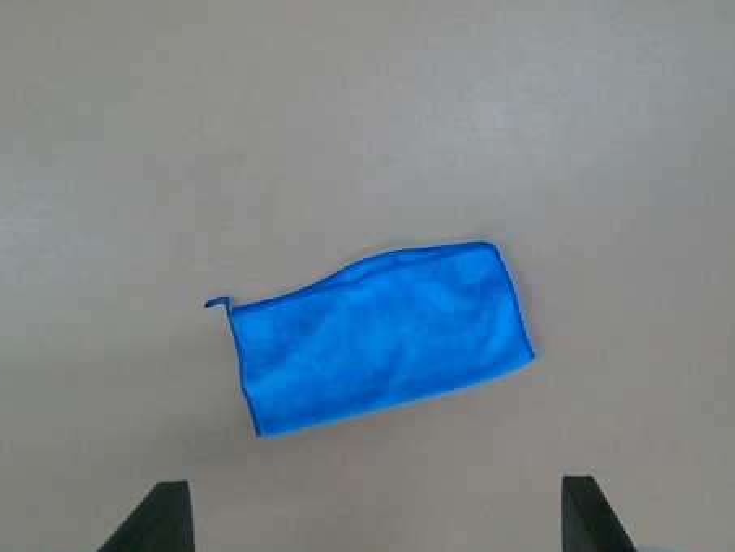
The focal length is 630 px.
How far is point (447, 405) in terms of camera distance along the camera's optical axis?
651 millimetres

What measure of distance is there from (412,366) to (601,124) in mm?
306

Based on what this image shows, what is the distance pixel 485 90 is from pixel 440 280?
193 millimetres

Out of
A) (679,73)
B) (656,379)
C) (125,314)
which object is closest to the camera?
(679,73)

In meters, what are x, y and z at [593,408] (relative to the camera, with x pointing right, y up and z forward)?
(0.233, -0.136, 0.633)

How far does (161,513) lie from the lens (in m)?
0.139

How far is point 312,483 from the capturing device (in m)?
0.677

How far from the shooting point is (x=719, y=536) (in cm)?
63.3

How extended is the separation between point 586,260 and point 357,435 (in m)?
0.298

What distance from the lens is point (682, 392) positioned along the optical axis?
0.620 m

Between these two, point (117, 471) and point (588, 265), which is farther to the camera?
point (117, 471)

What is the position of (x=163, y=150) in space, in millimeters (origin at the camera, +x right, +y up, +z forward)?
(-206, 128, 652)

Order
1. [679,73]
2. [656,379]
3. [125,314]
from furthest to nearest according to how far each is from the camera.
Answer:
[125,314] > [656,379] > [679,73]

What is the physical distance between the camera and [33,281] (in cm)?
68.4

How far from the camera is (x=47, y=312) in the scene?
0.686m

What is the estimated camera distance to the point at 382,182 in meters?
0.631

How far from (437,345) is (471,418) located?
3.40 inches

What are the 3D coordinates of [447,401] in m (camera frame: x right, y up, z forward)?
(0.083, -0.130, 0.651)

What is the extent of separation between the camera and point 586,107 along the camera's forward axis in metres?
0.597

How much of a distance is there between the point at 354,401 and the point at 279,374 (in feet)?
0.268

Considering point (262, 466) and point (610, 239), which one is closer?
point (610, 239)

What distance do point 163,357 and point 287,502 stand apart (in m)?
0.202

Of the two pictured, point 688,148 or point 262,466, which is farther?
point 262,466
